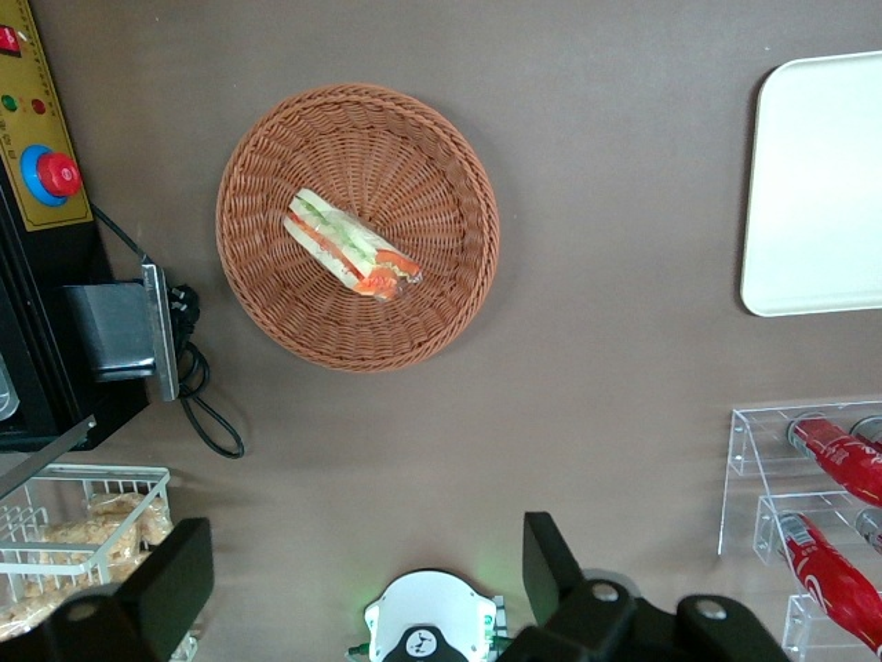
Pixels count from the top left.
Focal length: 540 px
- How wide is the sandwich from the gripper's point of view in mm? A rough figure will do. Digits only.
= 53
- Do you know how wide the basket is in mm? A rough figure will do. Digits only.
= 289
- Determine the distance from the sandwich located at [347, 247] to the tray located at [820, 186]. In mm, please. A rough figure will do. Digits only.
= 500
